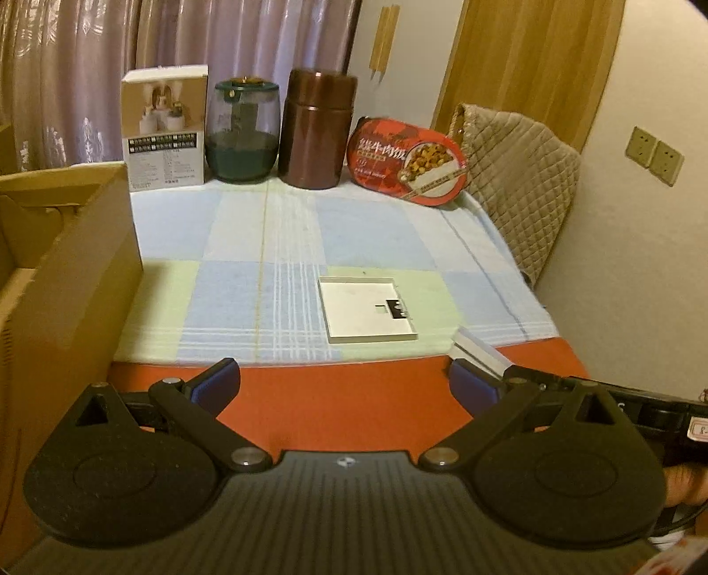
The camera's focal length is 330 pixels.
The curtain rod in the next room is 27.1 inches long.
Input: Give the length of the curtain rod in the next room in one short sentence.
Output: The curtain rod in the next room is 27.1 inches long.
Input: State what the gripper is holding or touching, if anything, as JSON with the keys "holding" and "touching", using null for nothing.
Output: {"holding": null, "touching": null}
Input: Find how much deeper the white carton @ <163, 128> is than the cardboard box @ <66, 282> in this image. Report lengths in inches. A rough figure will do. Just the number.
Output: 9
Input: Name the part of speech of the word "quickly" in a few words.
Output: It's an adverb.
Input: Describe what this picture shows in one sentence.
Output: A two-jawed black gripper faces a table with a checked cloth, on which sit a flat white square panel and, toward the back, a box, a green glass jar, a brown canister and a red food package.
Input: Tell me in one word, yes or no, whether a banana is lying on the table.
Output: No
